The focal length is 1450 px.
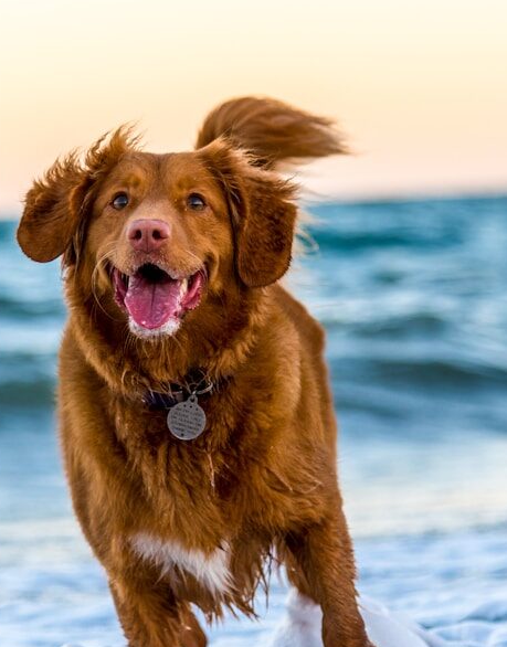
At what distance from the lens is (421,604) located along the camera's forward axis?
646 centimetres

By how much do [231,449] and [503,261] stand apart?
22602 mm

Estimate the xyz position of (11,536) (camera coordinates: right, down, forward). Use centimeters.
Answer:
(-142, 125, 848)

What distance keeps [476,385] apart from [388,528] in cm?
551

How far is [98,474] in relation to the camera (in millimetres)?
4319

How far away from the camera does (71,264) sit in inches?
175

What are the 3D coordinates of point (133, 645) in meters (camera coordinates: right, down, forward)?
(-0.37, 1.00, 4.48)

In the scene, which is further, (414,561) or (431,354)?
(431,354)

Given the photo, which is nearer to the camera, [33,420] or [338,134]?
[338,134]

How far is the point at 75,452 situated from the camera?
454cm

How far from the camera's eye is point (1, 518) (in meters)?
9.06

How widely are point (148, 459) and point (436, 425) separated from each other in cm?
803

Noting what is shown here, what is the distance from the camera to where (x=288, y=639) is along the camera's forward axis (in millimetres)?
5179

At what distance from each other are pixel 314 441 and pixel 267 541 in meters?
0.34

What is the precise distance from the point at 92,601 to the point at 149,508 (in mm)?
2779

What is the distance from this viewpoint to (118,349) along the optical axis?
4248 millimetres

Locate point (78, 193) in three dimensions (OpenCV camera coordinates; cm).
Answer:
(-53, -40, 444)

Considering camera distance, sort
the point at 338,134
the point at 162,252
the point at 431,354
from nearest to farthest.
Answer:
the point at 162,252 → the point at 338,134 → the point at 431,354

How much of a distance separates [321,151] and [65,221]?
1358mm

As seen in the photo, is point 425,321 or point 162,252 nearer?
point 162,252

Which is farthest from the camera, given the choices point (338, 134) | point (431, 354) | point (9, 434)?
point (431, 354)

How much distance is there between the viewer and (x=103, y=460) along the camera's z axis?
430cm

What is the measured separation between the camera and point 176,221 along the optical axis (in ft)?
13.5
